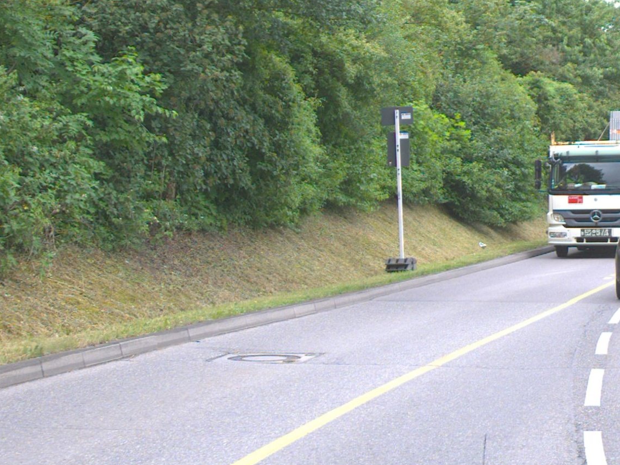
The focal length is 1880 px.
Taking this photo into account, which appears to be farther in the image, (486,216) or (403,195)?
(486,216)

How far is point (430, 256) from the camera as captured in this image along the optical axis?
34350 mm

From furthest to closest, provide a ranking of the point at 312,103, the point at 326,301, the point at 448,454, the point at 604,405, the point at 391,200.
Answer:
1. the point at 391,200
2. the point at 312,103
3. the point at 326,301
4. the point at 604,405
5. the point at 448,454

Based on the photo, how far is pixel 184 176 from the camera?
26.0 metres

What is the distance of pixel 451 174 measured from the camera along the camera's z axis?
146 feet

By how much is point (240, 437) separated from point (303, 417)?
1.17m

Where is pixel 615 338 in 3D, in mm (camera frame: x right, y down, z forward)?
(3299, 1134, 20162)

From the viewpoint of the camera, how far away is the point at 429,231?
1621 inches

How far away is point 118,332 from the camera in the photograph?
730 inches

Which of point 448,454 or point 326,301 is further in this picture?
point 326,301

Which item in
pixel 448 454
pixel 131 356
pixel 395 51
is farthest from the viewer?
pixel 395 51

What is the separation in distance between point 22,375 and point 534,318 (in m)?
9.32

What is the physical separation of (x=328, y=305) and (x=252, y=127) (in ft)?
15.8

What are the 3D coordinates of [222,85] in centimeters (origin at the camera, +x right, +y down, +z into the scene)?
(-120, -199, 2566)

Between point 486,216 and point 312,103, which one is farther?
point 486,216

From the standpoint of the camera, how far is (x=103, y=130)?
79.9ft

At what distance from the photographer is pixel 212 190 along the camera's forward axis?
2866 cm

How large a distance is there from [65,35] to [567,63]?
125 feet

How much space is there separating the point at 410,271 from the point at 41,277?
38.4 feet

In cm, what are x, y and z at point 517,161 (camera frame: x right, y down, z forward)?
(549, -186, 4962)

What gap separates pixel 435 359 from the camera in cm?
1777

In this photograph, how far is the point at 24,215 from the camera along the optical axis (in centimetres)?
2192

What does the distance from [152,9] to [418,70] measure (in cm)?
1069
